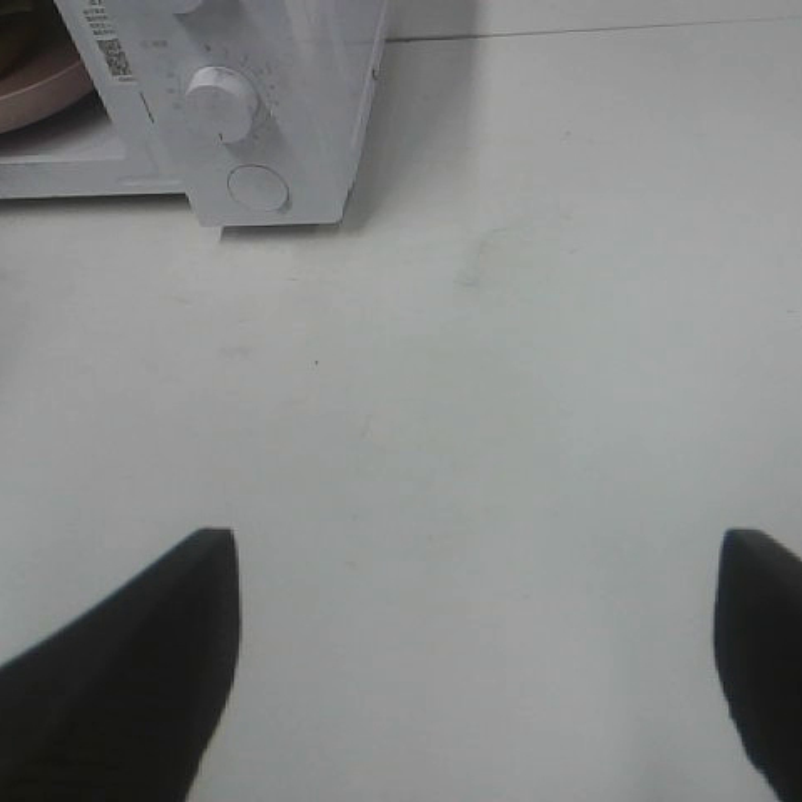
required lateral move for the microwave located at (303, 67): left
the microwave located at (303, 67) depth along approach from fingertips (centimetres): 37.1
